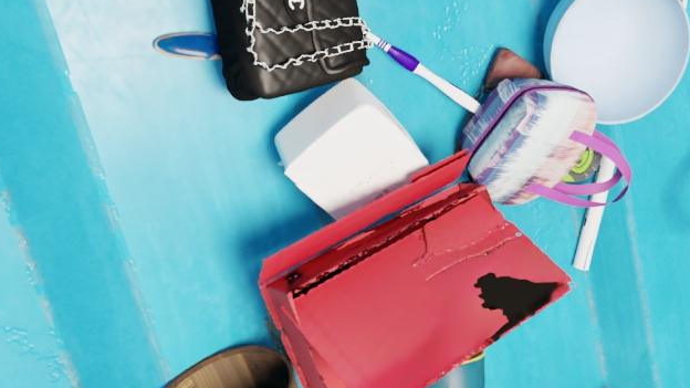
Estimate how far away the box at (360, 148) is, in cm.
89.5
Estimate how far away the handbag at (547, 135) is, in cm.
96.9
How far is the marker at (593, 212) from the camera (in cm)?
107.2
